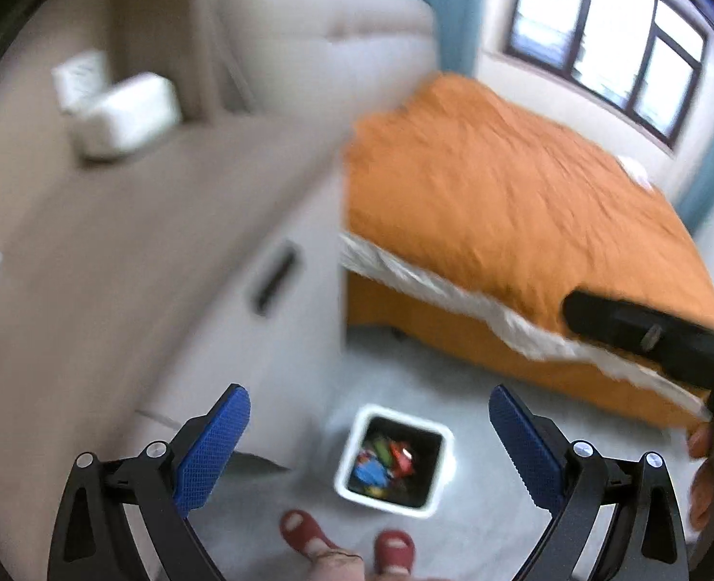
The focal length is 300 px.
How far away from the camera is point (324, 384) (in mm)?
602

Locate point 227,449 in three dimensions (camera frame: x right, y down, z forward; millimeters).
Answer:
(-46, 55, 85)

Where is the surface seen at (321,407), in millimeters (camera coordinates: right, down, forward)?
(-83, 267, 641)

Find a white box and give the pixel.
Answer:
(124, 116)

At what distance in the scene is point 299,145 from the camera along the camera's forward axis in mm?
280

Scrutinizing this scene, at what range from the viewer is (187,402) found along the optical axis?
0.179 meters

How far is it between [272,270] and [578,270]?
684 mm

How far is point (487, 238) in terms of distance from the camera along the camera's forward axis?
1.991 feet

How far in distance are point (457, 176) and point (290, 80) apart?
20.49 inches

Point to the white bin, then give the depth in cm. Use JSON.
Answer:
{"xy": [393, 463], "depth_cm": 69.1}

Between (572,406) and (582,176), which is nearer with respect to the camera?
(572,406)

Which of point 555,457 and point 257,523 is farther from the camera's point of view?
point 257,523

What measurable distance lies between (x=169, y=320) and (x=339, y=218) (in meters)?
0.296

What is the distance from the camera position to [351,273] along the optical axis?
0.724 metres

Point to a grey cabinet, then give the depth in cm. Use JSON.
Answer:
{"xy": [288, 332], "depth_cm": 34.7}

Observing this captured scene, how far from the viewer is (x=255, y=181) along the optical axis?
23.3 cm

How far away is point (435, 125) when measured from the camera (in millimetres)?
1045

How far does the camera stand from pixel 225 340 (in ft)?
0.728

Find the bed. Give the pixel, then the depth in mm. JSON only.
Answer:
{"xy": [509, 187], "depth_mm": 768}

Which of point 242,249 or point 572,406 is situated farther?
point 572,406

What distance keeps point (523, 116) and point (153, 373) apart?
2.031 m
